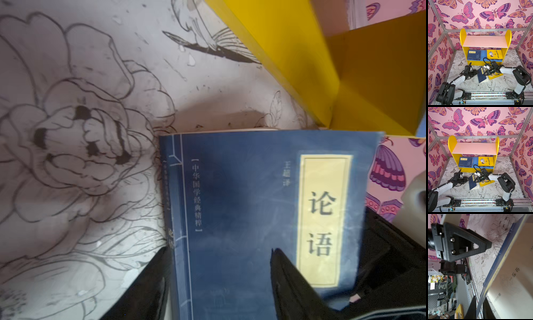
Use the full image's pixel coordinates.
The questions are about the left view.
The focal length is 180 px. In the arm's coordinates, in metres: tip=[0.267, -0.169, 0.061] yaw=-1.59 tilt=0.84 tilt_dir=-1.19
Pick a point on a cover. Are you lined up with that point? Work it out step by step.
Cover: pixel (237, 207)
Where the gripper would land, going straight down: (189, 239)
Error right in the picture ~ 0.021 m
Error up in the picture ~ 0.019 m
Picture right, in the arm's axes = (cos(yaw), sin(yaw)) = (cos(-1.59), sin(-1.59)) = (-0.019, -1.000)
Picture up, in the arm's axes = (-sin(yaw), cos(yaw)) = (1.000, -0.019)
Move = error right * picture right + error up * picture up = 0.021 * (-0.019, -1.000) + 0.019 * (1.000, -0.019) = (0.019, -0.021) m
Goal = tip + move = (0.267, -0.169) + (0.019, -0.021) = (0.286, -0.190) m
Distance to move = sqrt(0.019**2 + (-0.021)**2) = 0.028 m
Lined up (within 0.02 m)? 0.028 >= 0.02, so no
